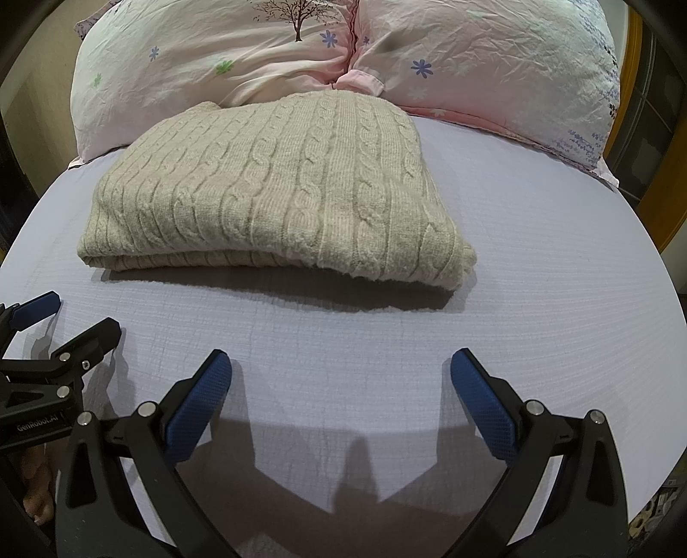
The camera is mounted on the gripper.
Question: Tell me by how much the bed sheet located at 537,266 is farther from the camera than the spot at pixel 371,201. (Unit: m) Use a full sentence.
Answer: From the viewpoint, the bed sheet located at 537,266 is farther than the spot at pixel 371,201 by approximately 0.036 meters.

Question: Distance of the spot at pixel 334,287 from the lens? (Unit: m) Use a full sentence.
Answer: The spot at pixel 334,287 lies at roughly 0.135 meters from the camera.

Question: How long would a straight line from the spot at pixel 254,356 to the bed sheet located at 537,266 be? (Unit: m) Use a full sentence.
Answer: Between the spot at pixel 254,356 and the bed sheet located at 537,266, the distance is 0.185 meters.

